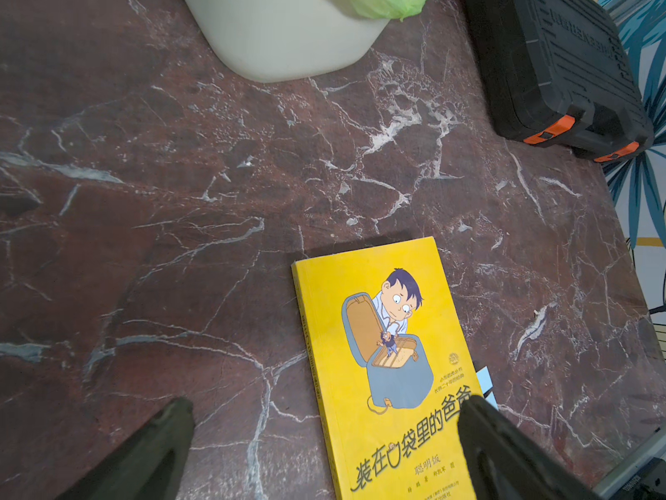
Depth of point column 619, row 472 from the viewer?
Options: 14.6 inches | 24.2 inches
14.6 inches
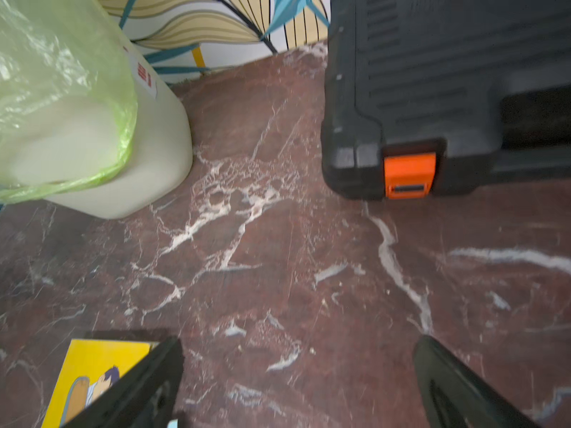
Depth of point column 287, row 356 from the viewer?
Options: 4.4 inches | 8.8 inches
8.8 inches
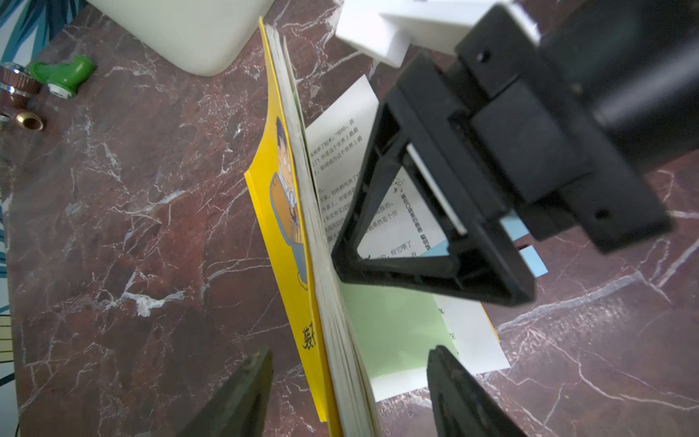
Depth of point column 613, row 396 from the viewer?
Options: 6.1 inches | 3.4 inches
6.1 inches
